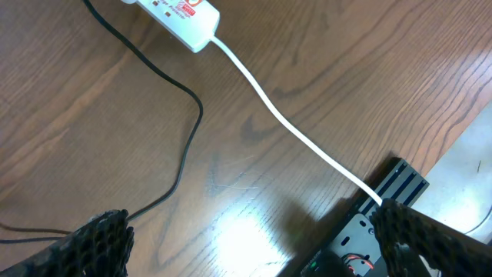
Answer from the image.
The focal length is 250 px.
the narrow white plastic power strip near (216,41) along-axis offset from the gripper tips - 0.31 m.
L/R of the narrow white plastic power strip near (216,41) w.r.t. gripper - Left.
